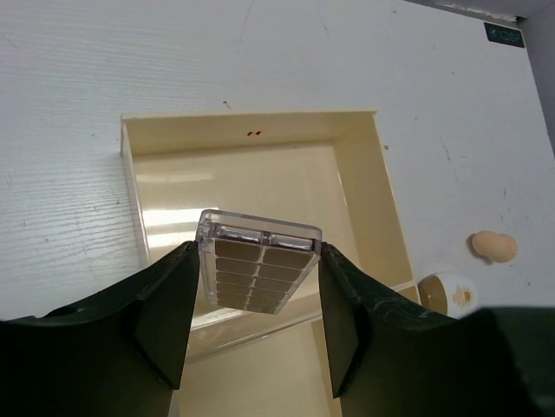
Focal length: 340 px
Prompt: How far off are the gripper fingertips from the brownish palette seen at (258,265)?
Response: About 7 mm straight-line.

